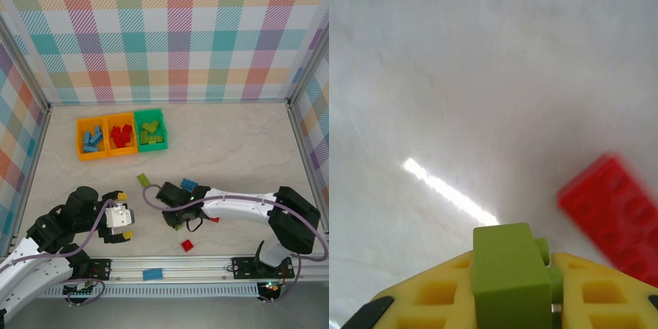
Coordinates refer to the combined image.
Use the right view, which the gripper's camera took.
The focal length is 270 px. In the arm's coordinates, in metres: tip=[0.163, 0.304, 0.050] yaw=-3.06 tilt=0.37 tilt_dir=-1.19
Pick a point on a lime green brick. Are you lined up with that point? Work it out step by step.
Lime green brick: pixel (504, 264)
Spot straight below the gripper: (528, 226)
Offset right in the image ≈ -0.001 m
Offset up in the image ≈ 0.013 m (measured parallel to the ground, though from here the point appears below the landing spot)
Image right, in the arm's axes = (cos(yaw), sin(yaw)) = (cos(-3.06), sin(-3.06)) = (-0.997, -0.082)
Image up, in the arm's axes = (-sin(yaw), cos(yaw)) = (0.082, -0.997)
Move = offset right * image right + offset up * image up = -0.001 * (-0.997, -0.082) + 0.013 * (0.082, -0.997) = (0.002, -0.013) m
Target = tip + move = (0.163, 0.304) + (0.002, -0.013) = (0.165, 0.291) m
Distance to move = sqrt(0.002^2 + (-0.013)^2) = 0.013 m
Lined up (within 0.02 m)? 0.013 < 0.02, so yes
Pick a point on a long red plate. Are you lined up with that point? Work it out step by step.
Long red plate: pixel (635, 219)
Spot straight below the gripper: (528, 226)
Offset right in the image ≈ 0.045 m
Offset up in the image ≈ 0.011 m
Image right, in the arm's axes = (cos(yaw), sin(yaw)) = (cos(-3.06), sin(-3.06)) = (-0.997, -0.082)
Image up, in the arm's axes = (-sin(yaw), cos(yaw)) = (0.082, -0.997)
Move = offset right * image right + offset up * image up = 0.045 * (-0.997, -0.082) + 0.011 * (0.082, -0.997) = (-0.044, -0.015) m
Target = tip + move = (0.163, 0.304) + (-0.044, -0.015) = (0.119, 0.289) m
Distance to move = sqrt((-0.044)^2 + (-0.015)^2) = 0.046 m
Lined up (within 0.02 m)? 0.046 >= 0.02, so no
